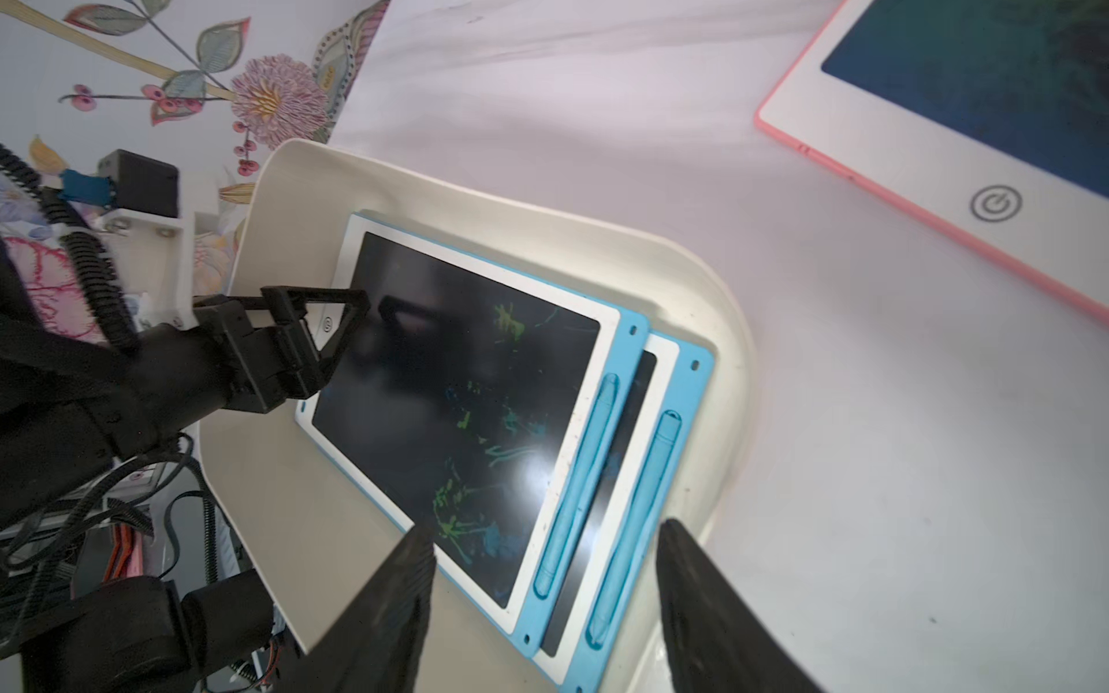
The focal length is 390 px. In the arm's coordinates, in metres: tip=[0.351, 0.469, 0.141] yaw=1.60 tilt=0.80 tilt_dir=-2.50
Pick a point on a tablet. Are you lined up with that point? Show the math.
Tablet: at (945, 99)
Where the gripper would land, going straight down: (662, 476)
Error right in the picture ≈ 0.118 m
Error up in the picture ≈ 0.146 m
Picture right, in the arm's axes = (cos(yaw), sin(yaw)) = (cos(1.60), sin(1.60)) = (-0.029, 1.000)
Picture up, in the arm's axes = (-sin(yaw), cos(yaw)) = (-1.000, -0.029)
Move = error right × picture right + error up × picture up = 0.118 × (-0.029, 1.000) + 0.146 × (-1.000, -0.029) = (-0.149, 0.114) m
New position = tip + move = (0.351, 0.469) + (-0.149, 0.114) = (0.202, 0.583) m
Distance to move = √((-0.149)² + 0.114²) = 0.188 m
Lined up (within 0.02 m)? 0.188 ≥ 0.02, so no
